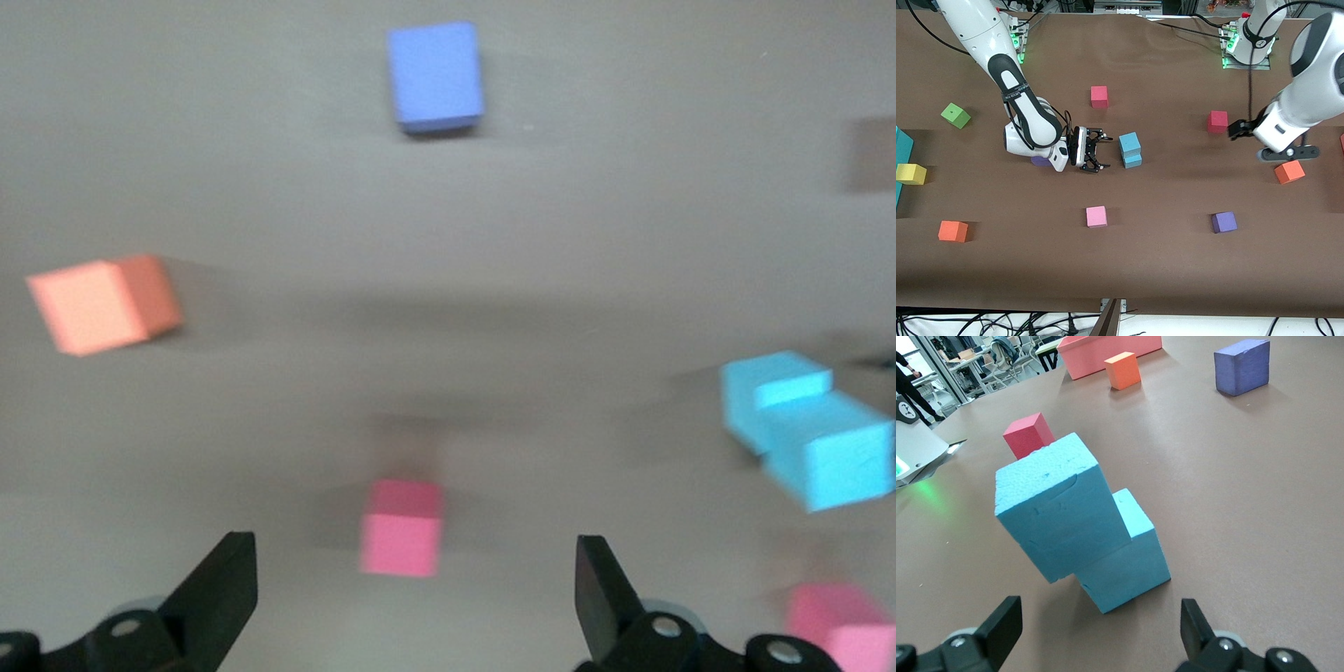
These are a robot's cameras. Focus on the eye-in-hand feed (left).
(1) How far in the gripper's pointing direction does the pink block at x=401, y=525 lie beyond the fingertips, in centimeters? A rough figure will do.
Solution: 29 centimeters.
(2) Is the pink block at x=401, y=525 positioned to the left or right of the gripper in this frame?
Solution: Left.
